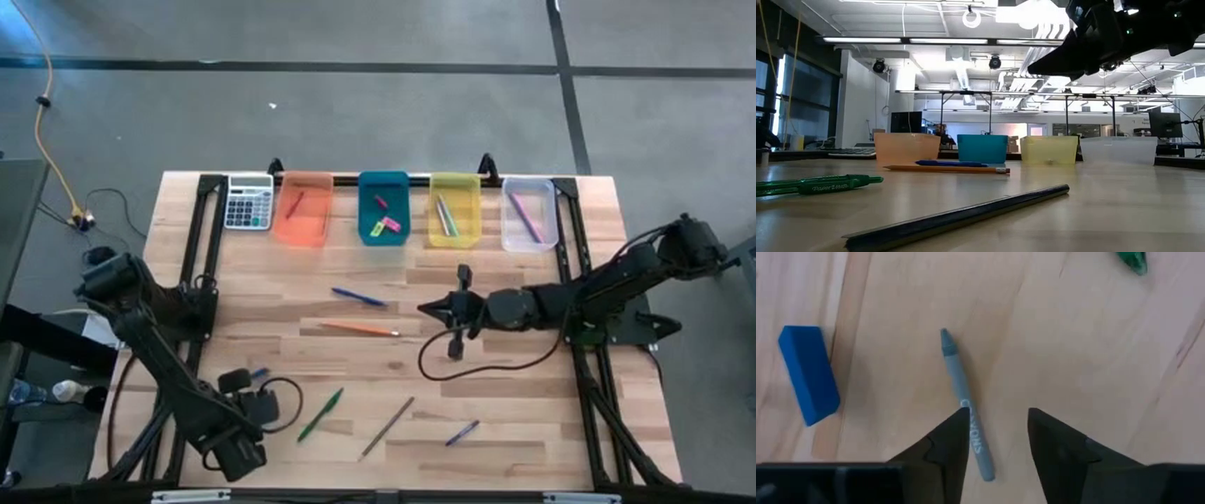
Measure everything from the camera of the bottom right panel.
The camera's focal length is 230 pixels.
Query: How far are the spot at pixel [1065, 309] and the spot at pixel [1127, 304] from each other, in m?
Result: About 0.034 m.
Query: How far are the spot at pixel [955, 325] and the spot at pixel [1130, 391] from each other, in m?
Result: About 0.112 m.
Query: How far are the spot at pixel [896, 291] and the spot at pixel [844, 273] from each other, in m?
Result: About 0.030 m.
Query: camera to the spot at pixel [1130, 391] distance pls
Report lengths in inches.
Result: About 5.4 in.
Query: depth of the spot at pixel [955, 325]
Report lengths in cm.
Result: About 13.0 cm.
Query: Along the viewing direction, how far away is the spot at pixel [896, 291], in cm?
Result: About 12.6 cm.
